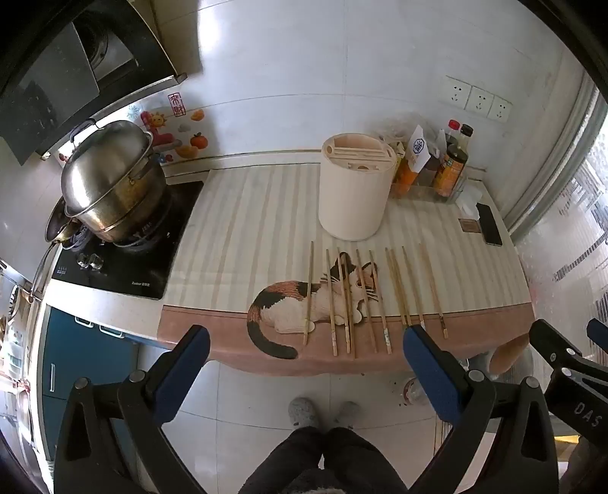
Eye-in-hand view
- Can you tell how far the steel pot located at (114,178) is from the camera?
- about 341 millimetres
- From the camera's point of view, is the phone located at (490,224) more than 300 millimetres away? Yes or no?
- yes
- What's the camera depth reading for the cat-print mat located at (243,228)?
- about 556 millimetres
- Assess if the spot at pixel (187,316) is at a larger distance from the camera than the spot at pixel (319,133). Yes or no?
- no
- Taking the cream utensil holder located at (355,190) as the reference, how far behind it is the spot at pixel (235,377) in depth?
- about 651 millimetres
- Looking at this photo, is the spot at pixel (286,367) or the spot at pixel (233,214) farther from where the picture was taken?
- the spot at pixel (233,214)
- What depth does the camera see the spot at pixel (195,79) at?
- about 414 millimetres
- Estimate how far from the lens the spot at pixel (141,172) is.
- about 392 millimetres
